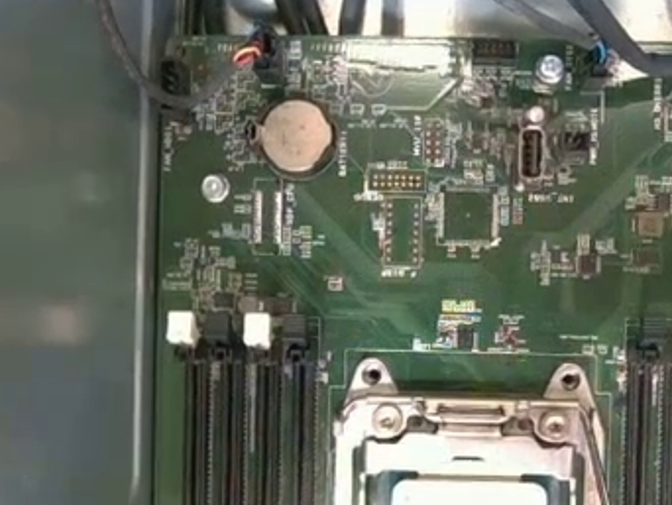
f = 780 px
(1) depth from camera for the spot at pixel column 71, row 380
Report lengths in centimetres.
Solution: I'd estimate 18.8 cm.
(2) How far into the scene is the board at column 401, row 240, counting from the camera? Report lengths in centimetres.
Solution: I'd say 22.2 cm.
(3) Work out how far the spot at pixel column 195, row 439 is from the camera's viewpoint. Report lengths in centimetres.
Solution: I'd estimate 22.3 cm.
